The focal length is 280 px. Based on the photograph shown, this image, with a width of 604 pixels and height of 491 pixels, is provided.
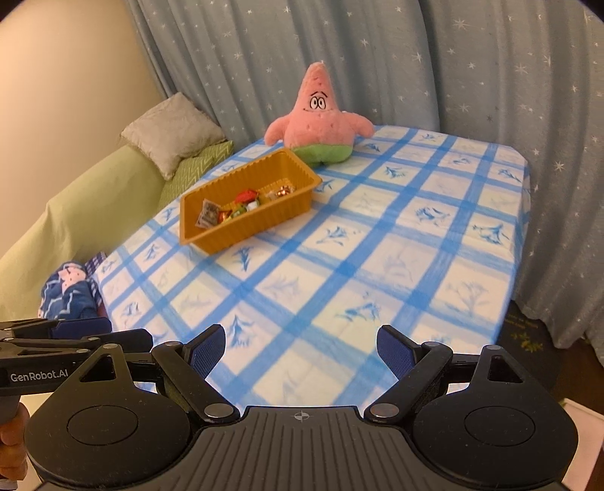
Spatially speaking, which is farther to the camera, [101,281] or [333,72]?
[333,72]

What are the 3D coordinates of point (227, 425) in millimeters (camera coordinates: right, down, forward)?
(-16, 36, 53)

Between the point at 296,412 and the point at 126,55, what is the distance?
201.7 centimetres

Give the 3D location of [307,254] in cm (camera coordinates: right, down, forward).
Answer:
(0.9, -1.1, 45.7)

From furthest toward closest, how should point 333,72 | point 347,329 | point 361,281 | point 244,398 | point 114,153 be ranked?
point 114,153, point 333,72, point 361,281, point 347,329, point 244,398

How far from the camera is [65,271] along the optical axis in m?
0.98

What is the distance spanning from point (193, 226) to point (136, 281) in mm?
176

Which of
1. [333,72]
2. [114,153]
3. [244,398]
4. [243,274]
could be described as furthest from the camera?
[114,153]

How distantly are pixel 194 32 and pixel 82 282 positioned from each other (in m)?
1.27

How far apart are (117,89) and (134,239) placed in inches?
51.61

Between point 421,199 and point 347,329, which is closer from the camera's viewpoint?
point 347,329

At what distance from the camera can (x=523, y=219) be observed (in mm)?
416

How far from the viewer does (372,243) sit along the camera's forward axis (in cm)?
43.5

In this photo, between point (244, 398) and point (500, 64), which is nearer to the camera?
point (244, 398)

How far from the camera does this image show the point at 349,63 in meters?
0.76

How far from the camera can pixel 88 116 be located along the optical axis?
1133mm

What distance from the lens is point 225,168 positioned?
80.5 cm

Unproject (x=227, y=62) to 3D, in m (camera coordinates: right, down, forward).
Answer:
(-0.334, -0.893, 1.008)

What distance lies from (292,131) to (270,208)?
0.745 ft

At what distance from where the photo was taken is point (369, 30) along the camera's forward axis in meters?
0.64

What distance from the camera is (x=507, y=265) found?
0.33 meters

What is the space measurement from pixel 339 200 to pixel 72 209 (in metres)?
1.36

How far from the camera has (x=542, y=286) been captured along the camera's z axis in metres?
0.78
